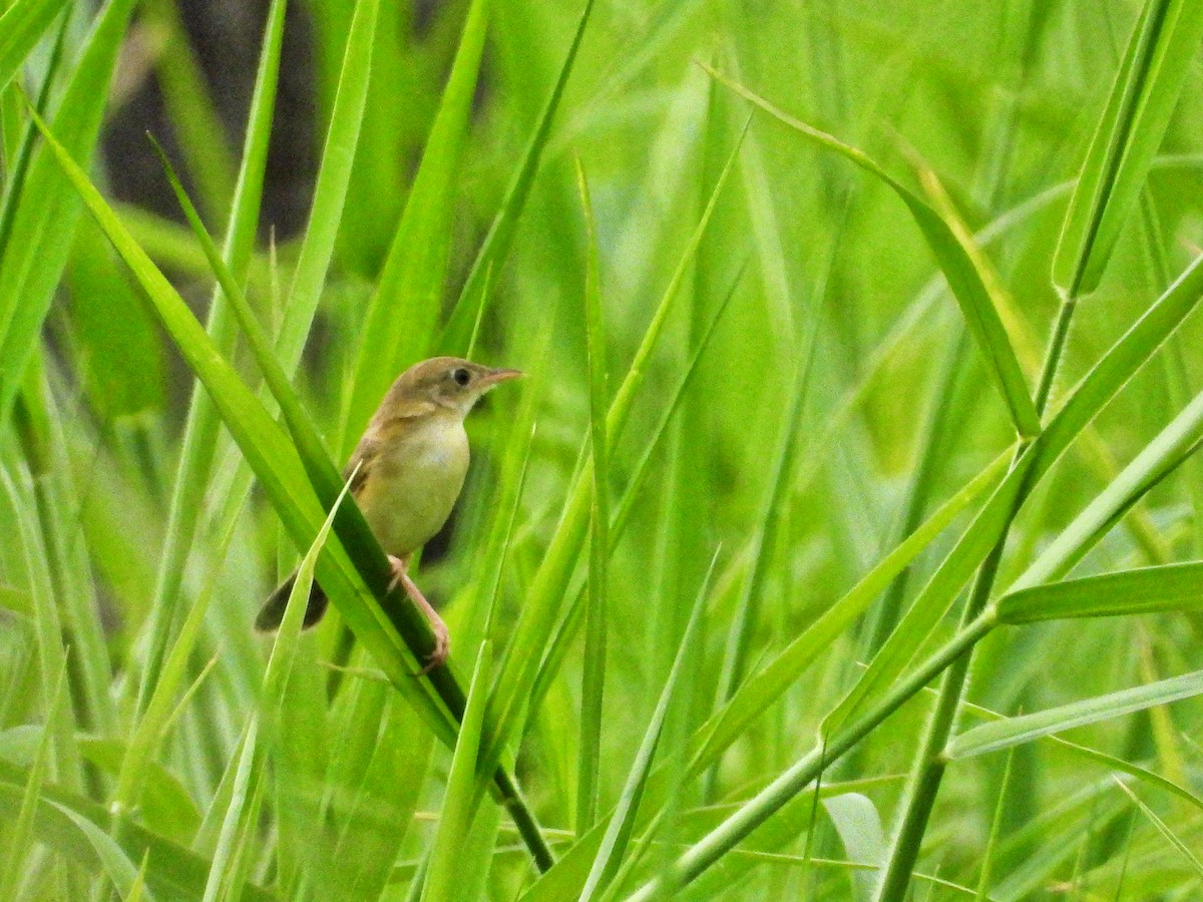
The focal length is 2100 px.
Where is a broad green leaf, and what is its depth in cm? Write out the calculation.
Location: (948, 264)
Edge pixels: (703, 65), (1039, 429)
Size in pixels = √((1039 - 703)² + (429 - 65)²) = 495 px
Physical size ≈ 12.9 cm
Distance from the camera = focal length × physical size / size in pixels = 2100 × 12.9 / 495 = 54.7 cm
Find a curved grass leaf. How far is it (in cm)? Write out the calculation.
Location: (306, 505)
Edge pixels: (35, 114), (546, 860)
Size in pixels = √((546 - 35)² + (860 - 114)²) = 904 px
Physical size ≈ 24.5 cm
Distance from the camera = focal length × physical size / size in pixels = 2100 × 24.5 / 904 = 56.9 cm
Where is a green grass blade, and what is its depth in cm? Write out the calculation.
Location: (595, 530)
Edge pixels: (581, 169), (585, 829)
Size in pixels = √((585 - 581)² + (829 - 169)²) = 660 px
Physical size ≈ 17.9 cm
Distance from the camera = focal length × physical size / size in pixels = 2100 × 17.9 / 660 = 57.0 cm
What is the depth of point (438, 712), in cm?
60.3
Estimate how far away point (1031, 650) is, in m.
0.820
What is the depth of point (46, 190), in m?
0.669
